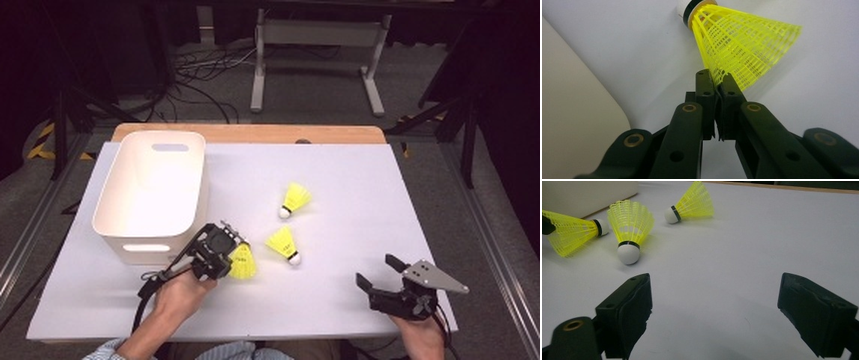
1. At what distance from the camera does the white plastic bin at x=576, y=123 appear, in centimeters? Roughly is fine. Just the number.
13
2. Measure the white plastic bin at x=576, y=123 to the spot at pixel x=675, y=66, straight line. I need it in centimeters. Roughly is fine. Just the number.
9
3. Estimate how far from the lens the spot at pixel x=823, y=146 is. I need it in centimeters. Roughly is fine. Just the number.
5
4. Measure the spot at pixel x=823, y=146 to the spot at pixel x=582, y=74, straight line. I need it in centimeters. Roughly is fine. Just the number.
16
